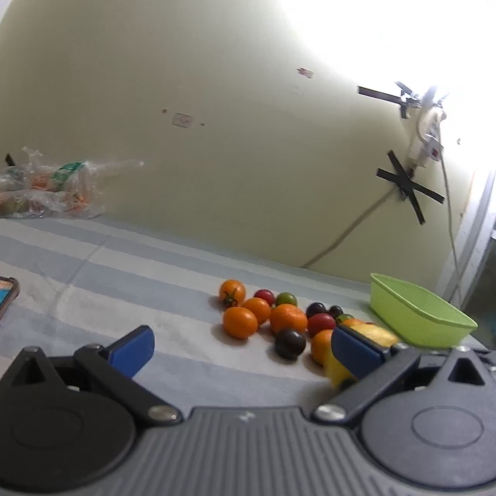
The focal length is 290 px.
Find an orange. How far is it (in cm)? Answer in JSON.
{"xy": [285, 316], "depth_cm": 27.8}
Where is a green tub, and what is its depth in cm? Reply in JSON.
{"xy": [414, 312], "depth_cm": 33.4}
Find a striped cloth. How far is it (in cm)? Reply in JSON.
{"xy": [92, 279], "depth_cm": 27.1}
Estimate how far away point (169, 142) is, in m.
0.490
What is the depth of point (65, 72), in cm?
39.5
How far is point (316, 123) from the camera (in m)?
0.511
